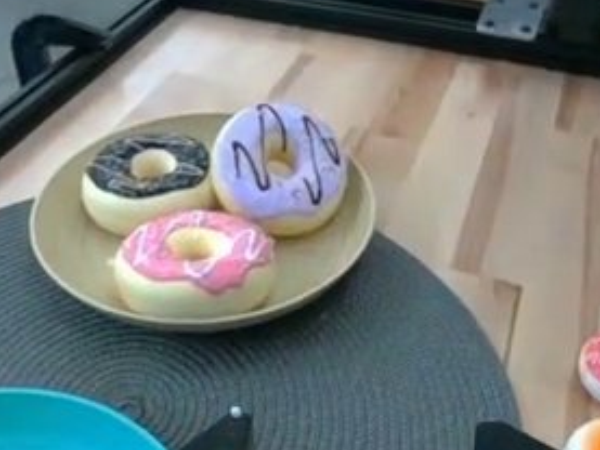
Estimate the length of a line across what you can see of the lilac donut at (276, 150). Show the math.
Actual span ≈ 7.9 cm
Edge pixels: (220, 136), (341, 199)
Apparent span = √((341 - 220)² + (199 - 136)²) = 136 px
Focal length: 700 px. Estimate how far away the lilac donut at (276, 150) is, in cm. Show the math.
Distance = focal length × actual span / apparent span = 700 × 7.9 / 136 = 40.7 cm
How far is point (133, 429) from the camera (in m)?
0.297
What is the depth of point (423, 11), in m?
0.641
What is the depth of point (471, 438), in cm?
32.8
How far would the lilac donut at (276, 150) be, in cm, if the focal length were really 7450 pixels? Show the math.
Distance = focal length × actual span / apparent span = 7450 × 7.9 / 136 = 432.8 cm
